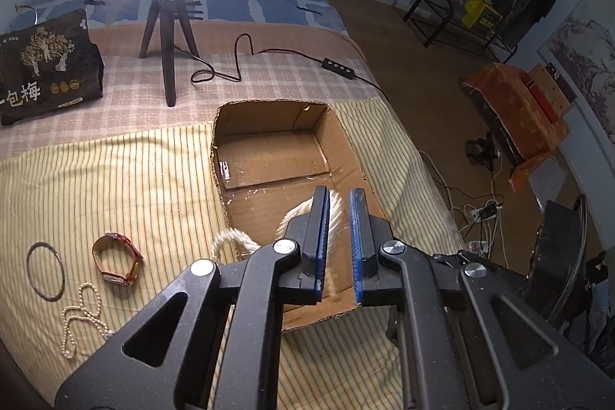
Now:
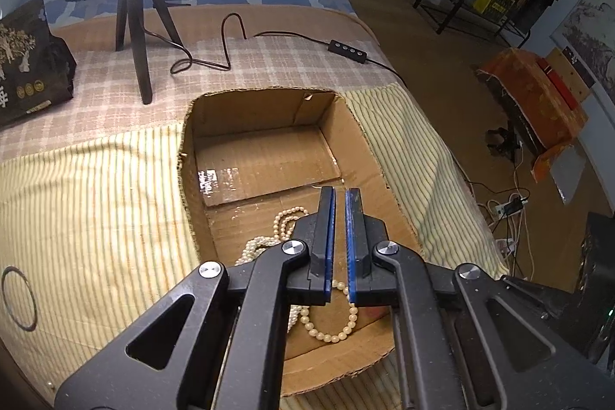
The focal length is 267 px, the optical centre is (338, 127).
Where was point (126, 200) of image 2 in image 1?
[158, 184]
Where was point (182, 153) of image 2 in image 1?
[213, 146]
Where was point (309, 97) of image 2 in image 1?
[307, 108]
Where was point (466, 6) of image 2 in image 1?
[454, 21]
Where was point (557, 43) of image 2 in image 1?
[543, 58]
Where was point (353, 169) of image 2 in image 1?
[339, 165]
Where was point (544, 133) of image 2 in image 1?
[524, 145]
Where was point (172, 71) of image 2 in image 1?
[193, 80]
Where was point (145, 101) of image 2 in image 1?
[170, 104]
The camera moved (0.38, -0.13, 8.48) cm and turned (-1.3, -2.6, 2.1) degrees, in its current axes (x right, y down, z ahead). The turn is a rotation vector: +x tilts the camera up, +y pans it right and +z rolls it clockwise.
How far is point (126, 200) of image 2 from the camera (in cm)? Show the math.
In image 1: (158, 184)
Lens distortion: too large to triangulate
Estimated depth ≈ 19.1 cm
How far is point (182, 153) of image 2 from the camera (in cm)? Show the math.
In image 1: (213, 146)
Lens distortion: too large to triangulate
Estimated depth ≈ 18.6 cm
